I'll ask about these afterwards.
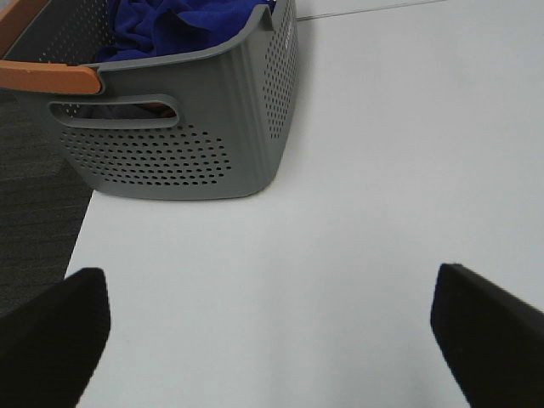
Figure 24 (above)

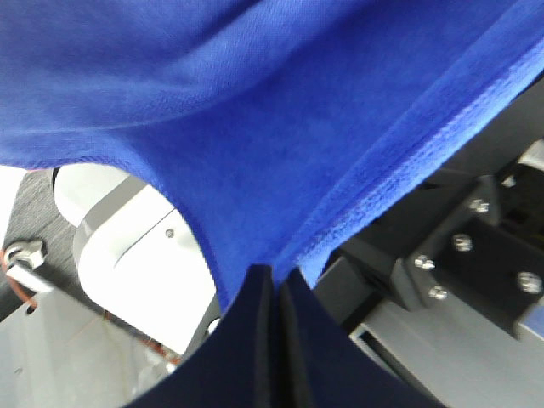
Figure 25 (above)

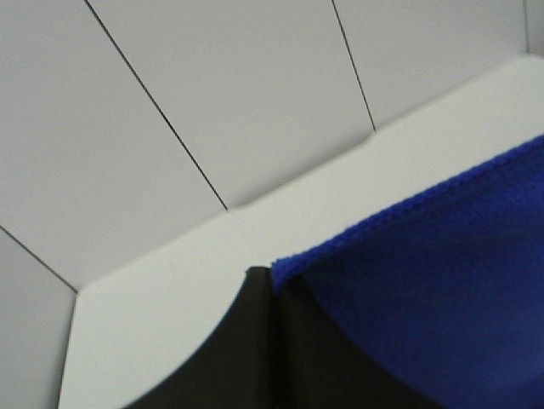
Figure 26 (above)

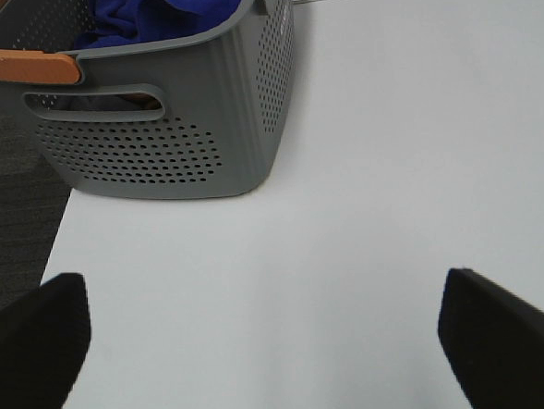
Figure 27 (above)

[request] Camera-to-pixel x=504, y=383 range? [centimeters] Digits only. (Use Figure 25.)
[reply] 30
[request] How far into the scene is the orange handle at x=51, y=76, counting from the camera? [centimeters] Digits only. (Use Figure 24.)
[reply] 33
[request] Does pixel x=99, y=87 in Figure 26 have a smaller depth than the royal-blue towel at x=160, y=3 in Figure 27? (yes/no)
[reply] No
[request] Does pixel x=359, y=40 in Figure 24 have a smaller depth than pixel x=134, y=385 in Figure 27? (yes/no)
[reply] No
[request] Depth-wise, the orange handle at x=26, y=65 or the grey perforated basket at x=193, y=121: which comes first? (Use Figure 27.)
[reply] orange handle
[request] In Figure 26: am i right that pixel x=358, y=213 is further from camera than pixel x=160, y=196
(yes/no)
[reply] No
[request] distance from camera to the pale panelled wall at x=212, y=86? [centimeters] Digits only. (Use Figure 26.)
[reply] 81
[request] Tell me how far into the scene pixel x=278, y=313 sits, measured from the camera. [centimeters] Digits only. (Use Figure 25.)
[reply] 10
